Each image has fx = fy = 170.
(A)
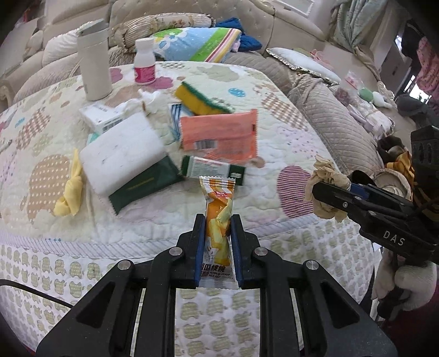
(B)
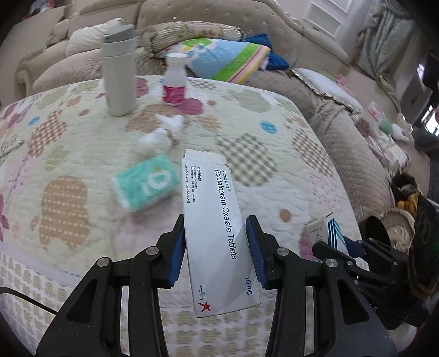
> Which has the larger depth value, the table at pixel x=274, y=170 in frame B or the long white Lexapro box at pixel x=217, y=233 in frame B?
The table is the more distant one.
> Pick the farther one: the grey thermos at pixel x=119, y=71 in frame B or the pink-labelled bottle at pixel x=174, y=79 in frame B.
I think the pink-labelled bottle.
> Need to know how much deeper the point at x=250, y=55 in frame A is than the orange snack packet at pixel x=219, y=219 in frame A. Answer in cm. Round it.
It's 80 cm deeper.
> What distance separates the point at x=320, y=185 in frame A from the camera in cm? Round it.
Close to 14 cm.
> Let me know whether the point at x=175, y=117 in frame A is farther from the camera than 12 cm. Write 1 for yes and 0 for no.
1
